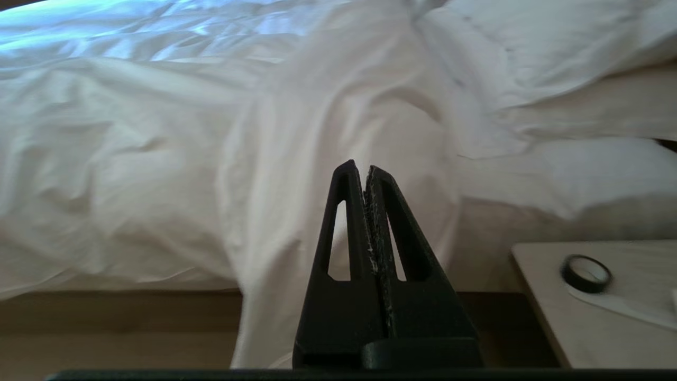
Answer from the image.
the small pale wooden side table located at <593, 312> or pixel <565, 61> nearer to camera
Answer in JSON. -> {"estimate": "small pale wooden side table located at <593, 312>"}
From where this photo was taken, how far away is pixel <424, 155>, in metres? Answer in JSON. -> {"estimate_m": 0.446}
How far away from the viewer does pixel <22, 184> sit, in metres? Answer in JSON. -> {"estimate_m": 0.522}
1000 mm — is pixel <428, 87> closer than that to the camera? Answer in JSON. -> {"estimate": true}
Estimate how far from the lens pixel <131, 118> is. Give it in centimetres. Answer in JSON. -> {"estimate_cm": 56.0}
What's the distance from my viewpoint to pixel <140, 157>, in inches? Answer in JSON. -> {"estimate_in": 20.5}
